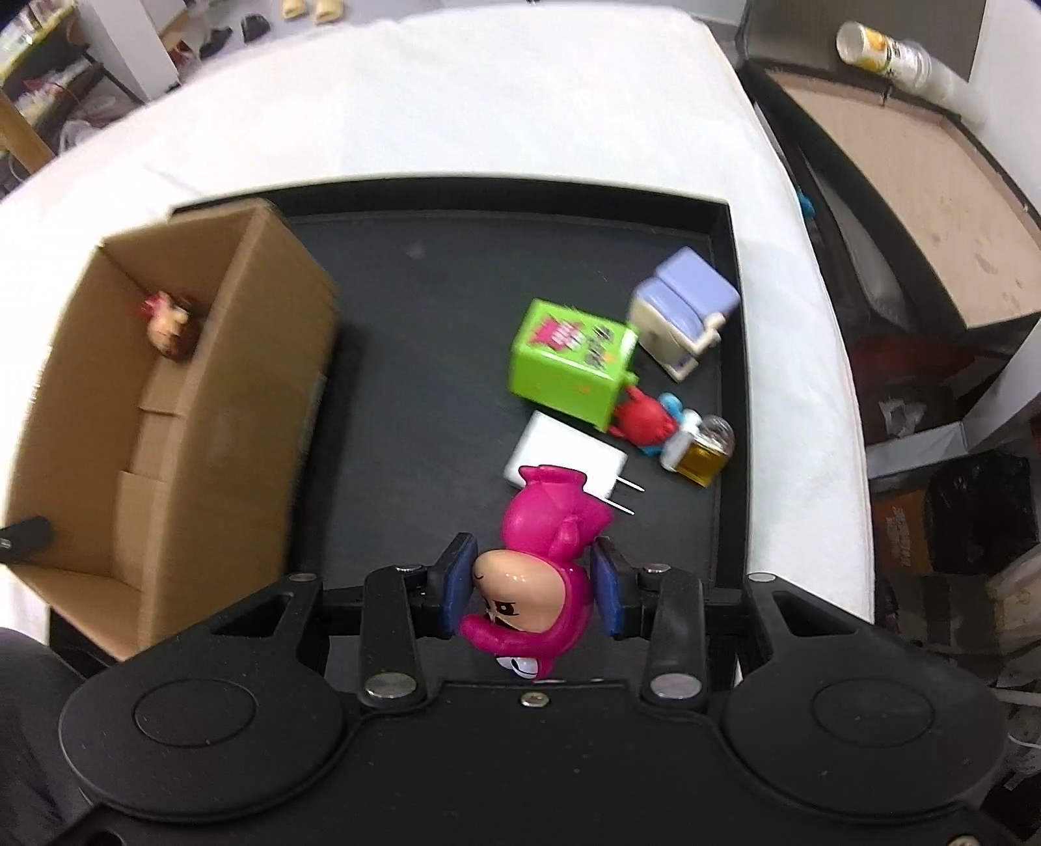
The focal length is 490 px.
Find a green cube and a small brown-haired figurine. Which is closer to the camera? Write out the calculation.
Green cube: at (569, 359), depth: about 20.1 cm
Small brown-haired figurine: at (175, 327), depth: about 22.5 cm
Depths: 20.1 < 22.5
Closer to the camera: green cube
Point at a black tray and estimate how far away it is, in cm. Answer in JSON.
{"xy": [439, 265], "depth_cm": 26.9}
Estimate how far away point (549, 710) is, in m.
0.053
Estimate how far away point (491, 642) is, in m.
0.120
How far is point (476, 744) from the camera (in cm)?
4.7
